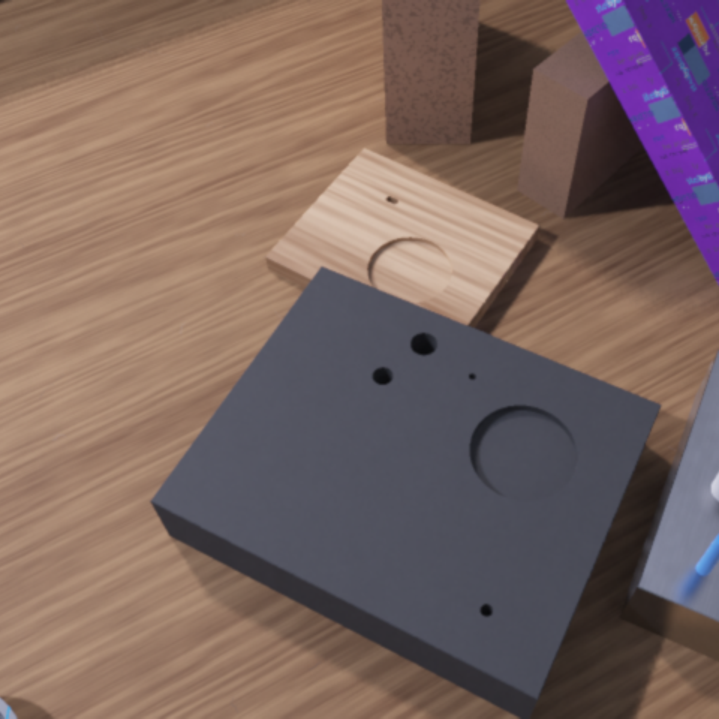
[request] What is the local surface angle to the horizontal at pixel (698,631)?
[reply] 90°
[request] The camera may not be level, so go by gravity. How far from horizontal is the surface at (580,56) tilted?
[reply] 0°
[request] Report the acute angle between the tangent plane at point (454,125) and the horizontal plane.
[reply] 90°
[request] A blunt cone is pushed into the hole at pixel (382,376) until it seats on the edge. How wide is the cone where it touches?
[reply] 1 cm
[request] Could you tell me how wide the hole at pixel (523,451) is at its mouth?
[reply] 5 cm
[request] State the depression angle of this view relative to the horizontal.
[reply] 56°
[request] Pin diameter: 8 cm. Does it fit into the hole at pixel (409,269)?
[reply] No
